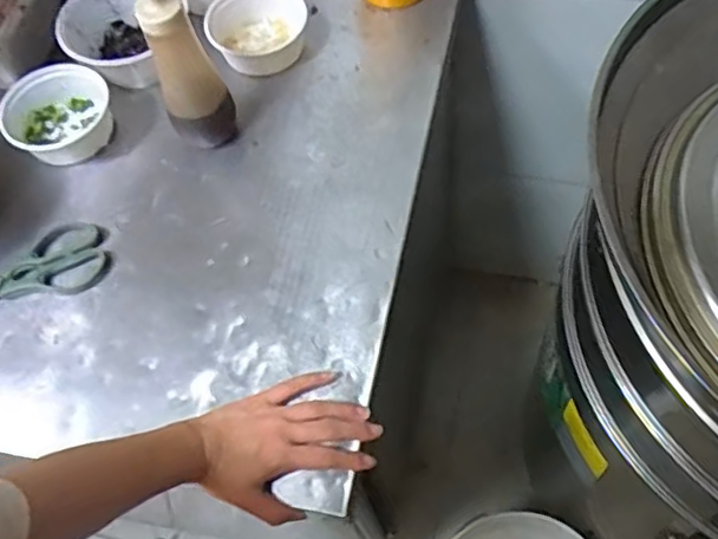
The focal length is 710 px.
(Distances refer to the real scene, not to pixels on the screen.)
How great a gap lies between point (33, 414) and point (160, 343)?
13.1cm

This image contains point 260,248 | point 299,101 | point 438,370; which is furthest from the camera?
point 438,370

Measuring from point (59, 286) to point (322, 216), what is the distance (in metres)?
0.280

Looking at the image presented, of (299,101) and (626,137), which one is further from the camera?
(299,101)

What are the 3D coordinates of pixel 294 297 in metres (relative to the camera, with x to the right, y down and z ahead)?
(-0.062, 0.028, 0.703)

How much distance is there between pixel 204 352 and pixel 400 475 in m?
0.755

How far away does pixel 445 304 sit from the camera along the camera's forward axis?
1561mm

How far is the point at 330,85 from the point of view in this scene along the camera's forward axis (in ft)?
2.836

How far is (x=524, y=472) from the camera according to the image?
1.297m

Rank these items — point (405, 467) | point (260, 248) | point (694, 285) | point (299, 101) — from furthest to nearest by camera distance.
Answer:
point (405, 467), point (299, 101), point (260, 248), point (694, 285)

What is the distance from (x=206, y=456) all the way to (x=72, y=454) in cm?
12.0

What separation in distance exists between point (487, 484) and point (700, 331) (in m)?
0.796

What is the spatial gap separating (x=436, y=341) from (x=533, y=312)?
8.89 inches

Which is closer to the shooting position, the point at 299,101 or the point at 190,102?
the point at 190,102

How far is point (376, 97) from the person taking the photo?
0.831 m

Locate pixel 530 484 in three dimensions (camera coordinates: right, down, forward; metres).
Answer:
(0.319, 0.397, 1.284)

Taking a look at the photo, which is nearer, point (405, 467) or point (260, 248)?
point (260, 248)

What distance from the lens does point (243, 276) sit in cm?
72.8

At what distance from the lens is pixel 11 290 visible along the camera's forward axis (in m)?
0.749

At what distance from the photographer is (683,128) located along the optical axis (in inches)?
26.44

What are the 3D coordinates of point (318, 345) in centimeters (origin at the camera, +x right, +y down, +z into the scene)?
(-3.7, 7.3, 67.1)

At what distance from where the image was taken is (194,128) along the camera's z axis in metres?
0.796

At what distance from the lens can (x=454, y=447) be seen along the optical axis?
4.481 ft
